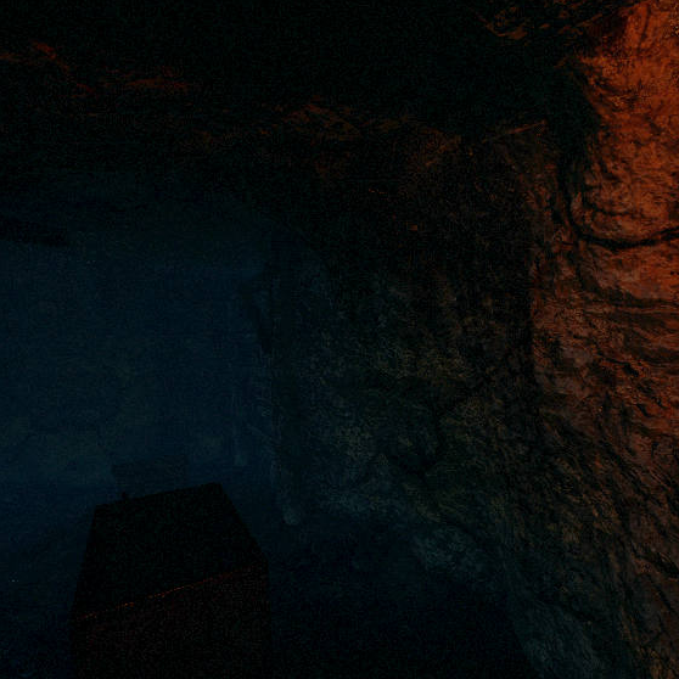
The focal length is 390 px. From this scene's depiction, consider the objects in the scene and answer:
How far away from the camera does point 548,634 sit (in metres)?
3.11

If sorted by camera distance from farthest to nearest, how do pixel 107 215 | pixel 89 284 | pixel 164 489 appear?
pixel 89 284 > pixel 164 489 > pixel 107 215

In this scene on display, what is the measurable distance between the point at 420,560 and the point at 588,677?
2.21 meters

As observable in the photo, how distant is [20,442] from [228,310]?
197 inches

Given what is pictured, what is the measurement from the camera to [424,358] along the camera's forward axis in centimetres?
399

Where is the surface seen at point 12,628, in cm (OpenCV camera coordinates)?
(-342, 303, 377)

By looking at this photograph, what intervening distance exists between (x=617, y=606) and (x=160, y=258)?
7.50 meters

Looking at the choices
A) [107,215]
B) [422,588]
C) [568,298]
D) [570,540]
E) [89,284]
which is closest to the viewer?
[568,298]

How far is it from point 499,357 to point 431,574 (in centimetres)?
286

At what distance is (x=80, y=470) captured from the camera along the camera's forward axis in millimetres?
7772

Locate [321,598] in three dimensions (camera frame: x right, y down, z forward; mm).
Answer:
(-194, 2797, 4072)

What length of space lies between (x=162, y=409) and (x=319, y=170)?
6.94 m

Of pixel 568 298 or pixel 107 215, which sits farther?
pixel 107 215

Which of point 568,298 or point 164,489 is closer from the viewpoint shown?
point 568,298

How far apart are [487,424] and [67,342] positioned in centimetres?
795

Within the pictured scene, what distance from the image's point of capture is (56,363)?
7531mm

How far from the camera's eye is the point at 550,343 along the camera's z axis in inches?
113

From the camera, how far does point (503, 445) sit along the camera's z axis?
11.5ft

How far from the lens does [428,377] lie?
3.99 meters

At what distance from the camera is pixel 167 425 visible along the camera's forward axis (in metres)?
8.48

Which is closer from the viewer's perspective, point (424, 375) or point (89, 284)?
point (424, 375)

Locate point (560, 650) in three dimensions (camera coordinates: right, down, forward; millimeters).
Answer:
(1700, 2402, 2983)

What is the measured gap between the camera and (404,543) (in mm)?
5259
